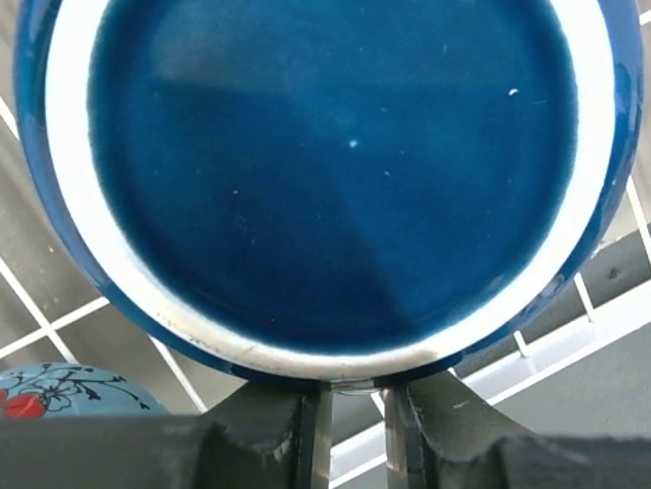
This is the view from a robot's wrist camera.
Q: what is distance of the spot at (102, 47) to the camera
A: Roughly 7.9 cm from the viewpoint.
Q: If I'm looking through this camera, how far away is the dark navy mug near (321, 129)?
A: I'd estimate 8.4 cm.
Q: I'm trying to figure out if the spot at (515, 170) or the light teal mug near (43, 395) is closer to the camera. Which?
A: It looks like the spot at (515, 170) is nearer.
